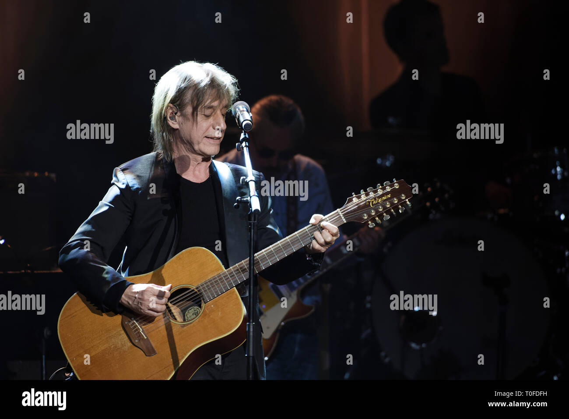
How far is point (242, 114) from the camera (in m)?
2.352
